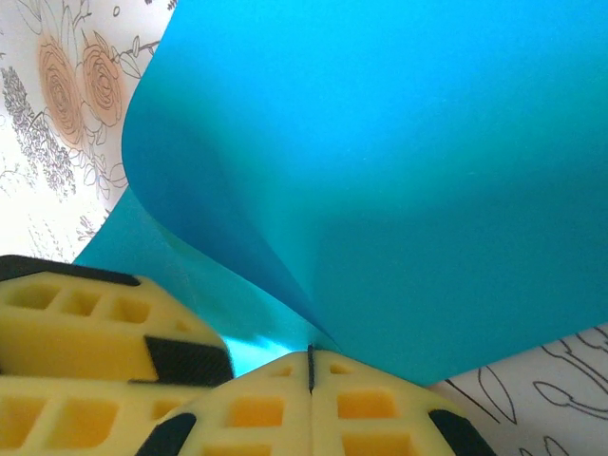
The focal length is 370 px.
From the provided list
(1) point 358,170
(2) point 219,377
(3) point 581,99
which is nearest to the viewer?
(3) point 581,99

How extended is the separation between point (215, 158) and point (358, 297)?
0.050m

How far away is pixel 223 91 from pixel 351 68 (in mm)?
34

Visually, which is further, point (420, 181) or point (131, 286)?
point (131, 286)

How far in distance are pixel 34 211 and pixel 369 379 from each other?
0.832ft

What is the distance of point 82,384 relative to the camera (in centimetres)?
7.5

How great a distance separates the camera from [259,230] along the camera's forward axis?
92 mm

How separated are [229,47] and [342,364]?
73 millimetres

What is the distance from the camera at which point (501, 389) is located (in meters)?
0.063

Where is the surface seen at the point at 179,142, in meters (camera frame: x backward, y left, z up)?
(-0.102, 0.035, 0.024)

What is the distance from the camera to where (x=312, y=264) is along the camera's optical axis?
84mm

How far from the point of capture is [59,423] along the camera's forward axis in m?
0.067

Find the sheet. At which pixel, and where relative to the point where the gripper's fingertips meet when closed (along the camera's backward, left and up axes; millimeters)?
(399, 161), offset (31, -14, 47)

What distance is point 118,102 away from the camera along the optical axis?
12.0 centimetres

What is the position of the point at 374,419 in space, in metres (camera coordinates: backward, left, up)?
(-0.060, -0.011, -0.031)

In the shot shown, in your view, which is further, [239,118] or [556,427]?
[239,118]

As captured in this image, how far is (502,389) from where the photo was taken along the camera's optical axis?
63 mm

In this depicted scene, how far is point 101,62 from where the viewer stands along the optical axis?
119 millimetres
